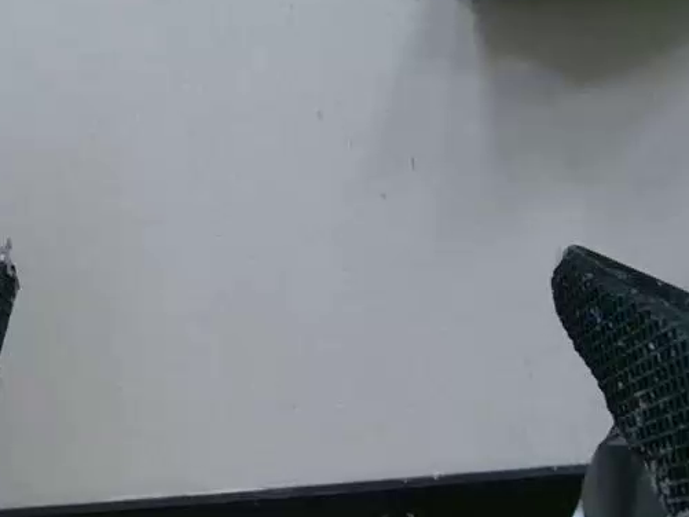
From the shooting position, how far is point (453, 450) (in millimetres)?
670

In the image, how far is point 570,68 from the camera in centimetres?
58.0

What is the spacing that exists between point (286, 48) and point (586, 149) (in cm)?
26.0

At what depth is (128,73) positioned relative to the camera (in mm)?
537

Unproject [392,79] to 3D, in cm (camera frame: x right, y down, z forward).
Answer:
(3.8, -11.2, 56.7)

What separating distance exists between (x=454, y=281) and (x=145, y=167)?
0.932 feet

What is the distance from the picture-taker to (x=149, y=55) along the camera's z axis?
0.535 metres

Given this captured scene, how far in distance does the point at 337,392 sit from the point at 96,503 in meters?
0.254

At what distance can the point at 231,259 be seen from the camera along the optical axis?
23.45 inches

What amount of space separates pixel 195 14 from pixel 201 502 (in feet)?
1.162

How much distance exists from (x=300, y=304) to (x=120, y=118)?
20.3 cm

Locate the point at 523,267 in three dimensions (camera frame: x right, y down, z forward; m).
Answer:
(0.154, 0.005, 0.626)

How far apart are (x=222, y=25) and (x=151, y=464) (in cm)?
32.6

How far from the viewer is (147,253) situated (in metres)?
0.584

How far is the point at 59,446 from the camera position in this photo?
2.046ft

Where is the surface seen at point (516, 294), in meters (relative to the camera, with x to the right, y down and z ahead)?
(0.149, 0.024, 0.633)

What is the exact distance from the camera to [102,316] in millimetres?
594

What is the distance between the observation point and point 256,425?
0.644 meters
